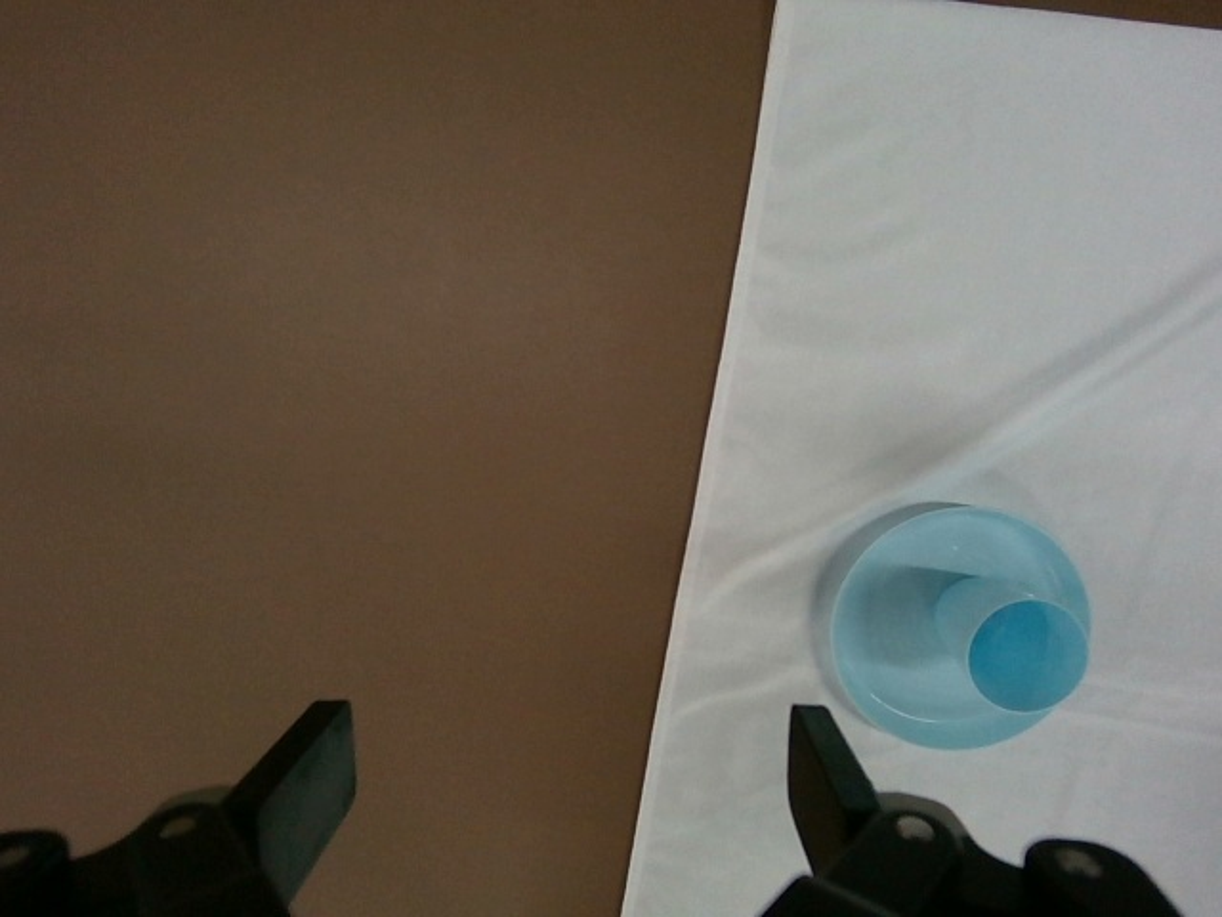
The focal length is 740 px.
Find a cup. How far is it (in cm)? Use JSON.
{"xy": [1030, 652], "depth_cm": 47.2}
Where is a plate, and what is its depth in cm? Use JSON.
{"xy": [888, 633], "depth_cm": 54.9}
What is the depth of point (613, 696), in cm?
57.0
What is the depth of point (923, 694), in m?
0.554
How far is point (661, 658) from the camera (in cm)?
56.4
